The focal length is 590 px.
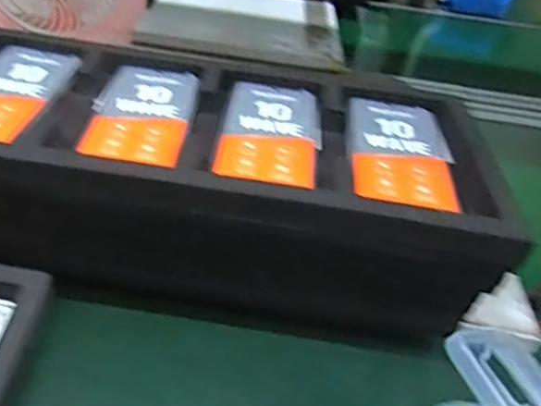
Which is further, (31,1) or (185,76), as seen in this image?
(31,1)

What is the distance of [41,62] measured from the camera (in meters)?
0.532

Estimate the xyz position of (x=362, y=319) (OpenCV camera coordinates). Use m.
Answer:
(0.074, 0.096, 0.501)

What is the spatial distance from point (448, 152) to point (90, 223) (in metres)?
0.310

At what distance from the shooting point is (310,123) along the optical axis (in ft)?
1.729

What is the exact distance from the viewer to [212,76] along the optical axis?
544 mm

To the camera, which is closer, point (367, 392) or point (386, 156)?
point (367, 392)

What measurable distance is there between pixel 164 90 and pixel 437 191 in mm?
252

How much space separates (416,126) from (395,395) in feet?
0.756

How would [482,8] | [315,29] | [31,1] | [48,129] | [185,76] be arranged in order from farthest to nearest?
[482,8]
[315,29]
[31,1]
[185,76]
[48,129]

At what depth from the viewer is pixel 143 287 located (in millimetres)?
497

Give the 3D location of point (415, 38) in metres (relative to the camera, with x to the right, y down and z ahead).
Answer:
(0.330, -0.379, 1.387)

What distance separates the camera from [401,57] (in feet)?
4.244

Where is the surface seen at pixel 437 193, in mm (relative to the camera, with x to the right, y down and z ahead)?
(124, -7, 461)

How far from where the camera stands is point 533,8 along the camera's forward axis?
2001 mm

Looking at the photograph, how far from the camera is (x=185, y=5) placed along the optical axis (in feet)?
3.426

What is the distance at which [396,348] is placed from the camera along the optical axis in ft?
1.668

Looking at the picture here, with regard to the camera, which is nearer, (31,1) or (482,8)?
(31,1)

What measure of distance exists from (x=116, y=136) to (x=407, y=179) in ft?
0.755

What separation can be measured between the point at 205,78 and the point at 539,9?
5.875 ft

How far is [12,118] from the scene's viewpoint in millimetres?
453

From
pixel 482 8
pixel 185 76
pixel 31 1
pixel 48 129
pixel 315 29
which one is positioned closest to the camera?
pixel 48 129

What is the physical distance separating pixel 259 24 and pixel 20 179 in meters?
0.704
